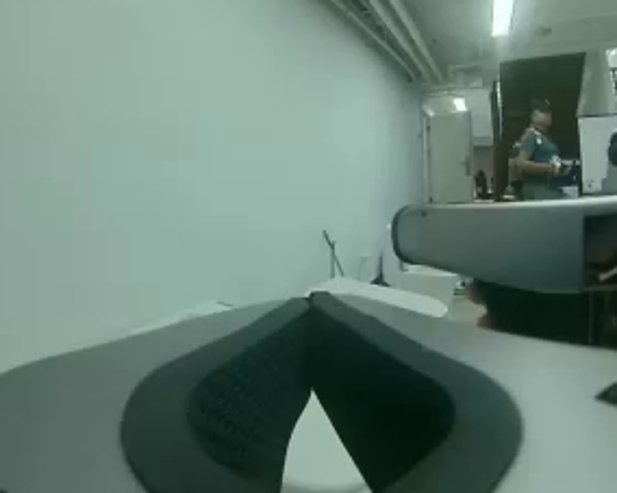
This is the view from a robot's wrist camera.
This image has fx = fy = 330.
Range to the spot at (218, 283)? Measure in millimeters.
1347 millimeters

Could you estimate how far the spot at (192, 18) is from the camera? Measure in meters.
0.969 meters

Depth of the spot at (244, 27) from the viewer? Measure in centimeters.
120.0 centimeters

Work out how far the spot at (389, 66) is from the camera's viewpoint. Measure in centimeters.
279.5 centimeters

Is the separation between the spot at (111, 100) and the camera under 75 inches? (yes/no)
Yes

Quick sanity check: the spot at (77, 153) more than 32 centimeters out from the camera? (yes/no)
Yes

